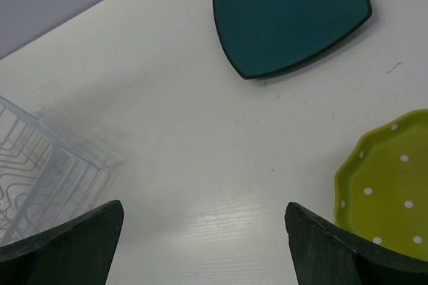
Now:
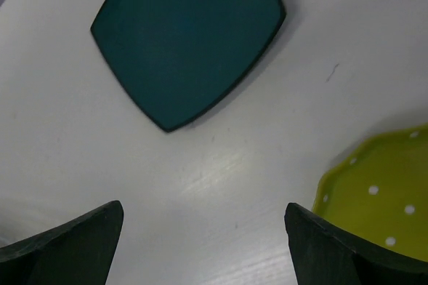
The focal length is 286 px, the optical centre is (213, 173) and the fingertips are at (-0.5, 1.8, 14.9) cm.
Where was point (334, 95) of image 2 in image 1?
[390, 84]
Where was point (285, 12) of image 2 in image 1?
[371, 12]
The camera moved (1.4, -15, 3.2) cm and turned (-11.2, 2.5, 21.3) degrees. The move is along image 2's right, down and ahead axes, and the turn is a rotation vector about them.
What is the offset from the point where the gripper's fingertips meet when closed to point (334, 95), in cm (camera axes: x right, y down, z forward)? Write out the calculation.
In image 1: (390, 84)
Lens distortion: small
With the camera's turn undone = (390, 84) rotated by (11.2, -2.5, -21.3) degrees = (333, -41)
Shift in y = -41 − 95 = -136 px
Pixels from centre = -41 − 173 = -214 px
Depth = (focal length × move down − pixels from centre × move ahead) ÷ shift = (286 × (-15) − (-214) × 3.2) ÷ (-136) = (-4290 − (-684.8)) ÷ (-136) = -3605.2 ÷ (-136) = 26.5 cm
Right of the camera ≈ 11.4 cm
Down from the camera ≈ -7.2 cm
From the fingertips = (right, down, depth) − fingertips = (11.4, -7.2, 26.5) − (-0.5, 1.8, 14.9) = (11.9, -9.0, 11.6) cm
Is that point where the fingertips would close? no
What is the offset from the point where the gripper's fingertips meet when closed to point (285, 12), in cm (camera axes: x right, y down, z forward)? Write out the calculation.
In image 1: (371, 12)
Lens distortion: small
With the camera's turn undone = (371, 12) rotated by (11.2, -2.5, -21.3) degrees = (290, -121)
Shift in y = -121 − 12 = -133 px
Pixels from centre = -121 − 173 = -294 px
Depth = (focal length × move down − pixels from centre × move ahead) ÷ shift = (286 × (-15) − (-294) × 3.2) ÷ (-133) = (-4290 − (-940.8)) ÷ (-133) = -3349.2 ÷ (-133) = 25.2 cm
Right of the camera = (x − centre x) × depth ÷ focal length = (285 − 213) × 25.2 ÷ 286 = 6.3 cm
Down from the camera = (y − centre y) × depth ÷ focal length = (12 − 173) × 25.2 ÷ 286 = -14.2 cm
From the fingertips = (right, down, depth) − fingertips = (6.3, -14.2, 25.2) − (-0.5, 1.8, 14.9) = (6.8, -16.0, 10.3) cm
Is that point where the fingertips would close? no
